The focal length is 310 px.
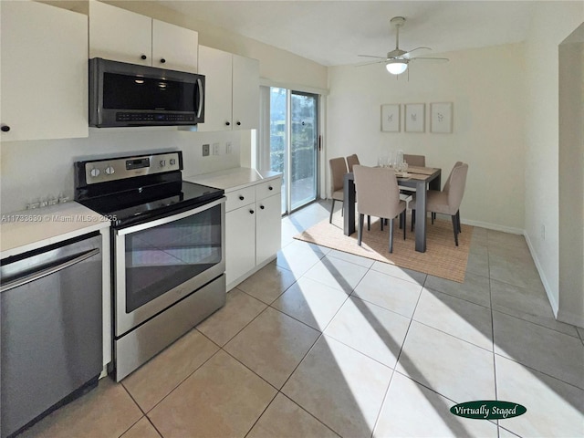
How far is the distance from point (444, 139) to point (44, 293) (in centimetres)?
476

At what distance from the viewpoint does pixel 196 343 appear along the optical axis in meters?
2.00

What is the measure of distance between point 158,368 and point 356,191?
8.43 feet

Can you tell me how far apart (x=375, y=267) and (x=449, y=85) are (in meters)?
2.97

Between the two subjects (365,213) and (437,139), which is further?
(437,139)

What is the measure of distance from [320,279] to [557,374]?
1667 millimetres

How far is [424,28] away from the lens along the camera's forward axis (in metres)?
3.28

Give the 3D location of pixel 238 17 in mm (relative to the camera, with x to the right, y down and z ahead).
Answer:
(-494, -1861, 2869)

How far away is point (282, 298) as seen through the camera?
2.51 metres

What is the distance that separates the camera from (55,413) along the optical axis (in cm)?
150

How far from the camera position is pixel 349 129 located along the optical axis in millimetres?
5301

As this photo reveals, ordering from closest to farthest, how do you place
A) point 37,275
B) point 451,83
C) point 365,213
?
point 37,275 < point 365,213 < point 451,83

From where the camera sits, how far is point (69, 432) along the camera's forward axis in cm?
141

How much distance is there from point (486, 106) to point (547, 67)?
162 cm

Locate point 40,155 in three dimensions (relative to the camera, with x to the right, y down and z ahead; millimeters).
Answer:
(-1493, -377, 1842)

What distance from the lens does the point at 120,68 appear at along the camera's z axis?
1793 mm

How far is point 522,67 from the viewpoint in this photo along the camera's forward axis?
3771 mm

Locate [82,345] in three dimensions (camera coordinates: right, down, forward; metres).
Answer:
(-1.03, 0.62, 1.53)

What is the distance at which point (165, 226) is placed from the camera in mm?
1870

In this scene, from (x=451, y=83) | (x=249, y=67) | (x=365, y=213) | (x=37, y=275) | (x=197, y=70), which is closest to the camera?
(x=37, y=275)

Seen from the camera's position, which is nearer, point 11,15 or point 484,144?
point 11,15

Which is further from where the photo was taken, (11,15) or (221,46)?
(221,46)

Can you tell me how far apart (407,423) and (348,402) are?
285 millimetres
